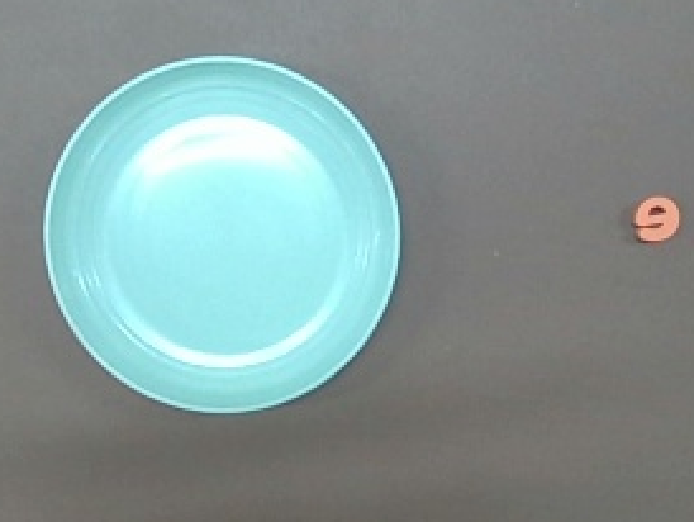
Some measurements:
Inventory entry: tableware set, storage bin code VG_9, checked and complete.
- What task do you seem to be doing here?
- It isn't certain from one photo, but I may be about to put the small orange piece on the plate.
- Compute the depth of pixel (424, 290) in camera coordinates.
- Around 22.7 in.
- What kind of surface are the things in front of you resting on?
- A plain dark grey surface
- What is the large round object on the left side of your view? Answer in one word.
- Plate
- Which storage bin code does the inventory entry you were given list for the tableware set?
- The storage bin code listed for the tableware set is VG_9.
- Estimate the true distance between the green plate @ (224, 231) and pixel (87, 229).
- Around 3.0 in.
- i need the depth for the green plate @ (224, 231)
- Around 22.1 in.
